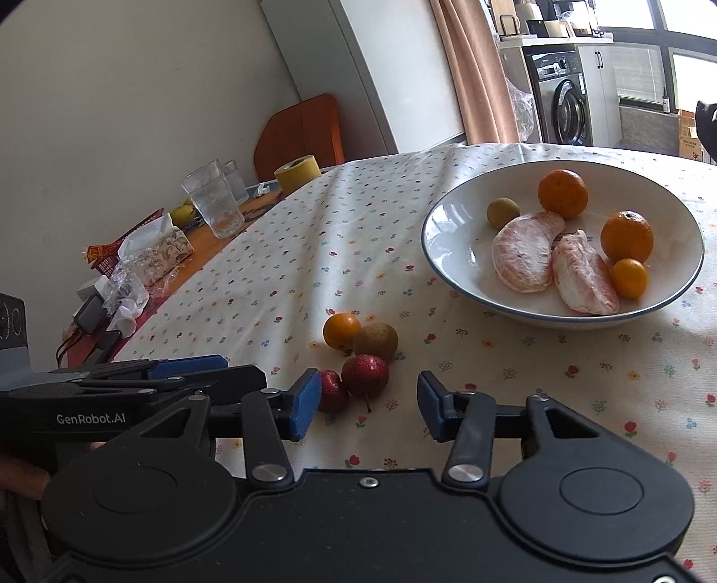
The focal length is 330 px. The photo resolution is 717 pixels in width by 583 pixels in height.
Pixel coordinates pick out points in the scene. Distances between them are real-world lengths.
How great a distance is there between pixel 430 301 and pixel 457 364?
0.196ft

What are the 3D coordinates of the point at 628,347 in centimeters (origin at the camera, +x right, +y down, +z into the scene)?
(14.4, 2.8, 14.2)

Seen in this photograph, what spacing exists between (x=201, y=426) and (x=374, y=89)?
1.038 metres

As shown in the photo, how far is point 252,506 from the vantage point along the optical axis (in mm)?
47

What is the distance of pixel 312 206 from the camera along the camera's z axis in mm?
470

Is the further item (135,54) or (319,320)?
(135,54)

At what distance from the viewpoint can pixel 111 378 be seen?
162 mm

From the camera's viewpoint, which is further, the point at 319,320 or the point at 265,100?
the point at 265,100

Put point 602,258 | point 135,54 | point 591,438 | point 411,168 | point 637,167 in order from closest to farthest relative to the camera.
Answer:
point 591,438, point 602,258, point 637,167, point 411,168, point 135,54

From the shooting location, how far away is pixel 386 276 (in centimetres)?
27.1

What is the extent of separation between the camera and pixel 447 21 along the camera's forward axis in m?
0.853

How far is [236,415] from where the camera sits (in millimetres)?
84

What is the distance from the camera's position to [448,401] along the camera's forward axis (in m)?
0.095

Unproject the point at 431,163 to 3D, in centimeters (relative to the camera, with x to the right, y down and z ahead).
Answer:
(9.4, -19.8, 46.5)

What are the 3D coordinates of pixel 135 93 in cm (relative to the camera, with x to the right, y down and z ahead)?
(-89.4, -77.9, 86.6)

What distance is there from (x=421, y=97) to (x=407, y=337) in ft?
3.370

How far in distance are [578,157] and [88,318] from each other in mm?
792

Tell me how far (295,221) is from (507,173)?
11.30 inches

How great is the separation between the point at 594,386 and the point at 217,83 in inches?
57.77

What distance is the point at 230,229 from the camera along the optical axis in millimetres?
530

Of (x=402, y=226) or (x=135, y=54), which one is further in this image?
(x=135, y=54)

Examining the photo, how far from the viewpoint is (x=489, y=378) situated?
16.7 cm

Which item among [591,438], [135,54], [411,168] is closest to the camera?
[591,438]
